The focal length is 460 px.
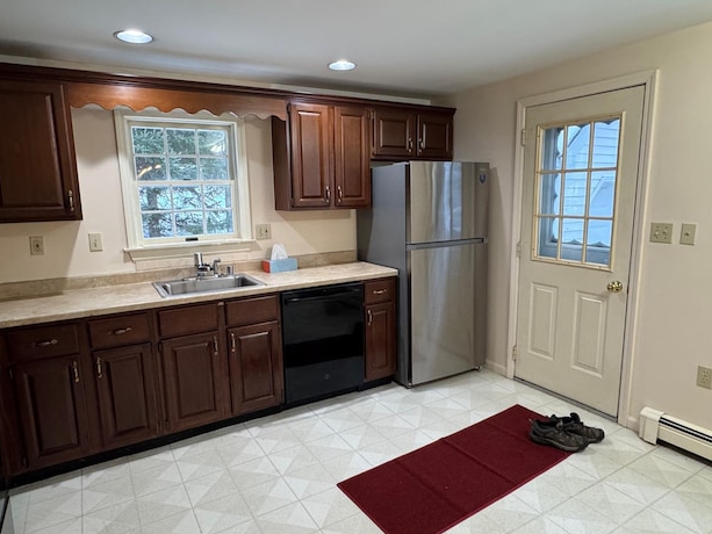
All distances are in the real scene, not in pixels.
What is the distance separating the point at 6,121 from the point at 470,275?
299 centimetres

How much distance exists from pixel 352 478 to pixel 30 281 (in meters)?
2.17

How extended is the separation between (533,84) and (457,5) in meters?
1.37

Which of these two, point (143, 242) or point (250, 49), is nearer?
point (250, 49)

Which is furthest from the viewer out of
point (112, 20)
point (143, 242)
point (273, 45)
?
point (143, 242)

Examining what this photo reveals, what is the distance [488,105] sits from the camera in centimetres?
349

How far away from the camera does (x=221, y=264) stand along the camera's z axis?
10.7 ft

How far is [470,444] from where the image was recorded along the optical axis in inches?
104

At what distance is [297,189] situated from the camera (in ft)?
10.5

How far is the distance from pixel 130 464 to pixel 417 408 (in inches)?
69.0

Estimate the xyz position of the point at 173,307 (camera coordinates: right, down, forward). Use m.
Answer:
(-1.02, 0.22, 2.56)

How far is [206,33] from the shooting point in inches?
90.5

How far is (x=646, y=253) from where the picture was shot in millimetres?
2603

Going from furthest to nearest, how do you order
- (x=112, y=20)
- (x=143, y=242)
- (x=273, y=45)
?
(x=143, y=242) > (x=273, y=45) > (x=112, y=20)

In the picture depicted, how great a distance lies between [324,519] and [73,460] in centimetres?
141

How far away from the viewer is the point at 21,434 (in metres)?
2.25

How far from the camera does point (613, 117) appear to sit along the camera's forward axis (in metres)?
2.70

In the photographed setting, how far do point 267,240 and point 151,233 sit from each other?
794 millimetres

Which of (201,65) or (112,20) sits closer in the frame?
(112,20)

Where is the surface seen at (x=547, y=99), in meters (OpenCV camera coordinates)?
(1.27, -1.11, 3.04)

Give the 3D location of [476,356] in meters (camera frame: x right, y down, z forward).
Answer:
(0.96, 0.72, 3.64)

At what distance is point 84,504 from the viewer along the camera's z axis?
2.18 m

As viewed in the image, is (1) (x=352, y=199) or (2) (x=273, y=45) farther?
(1) (x=352, y=199)
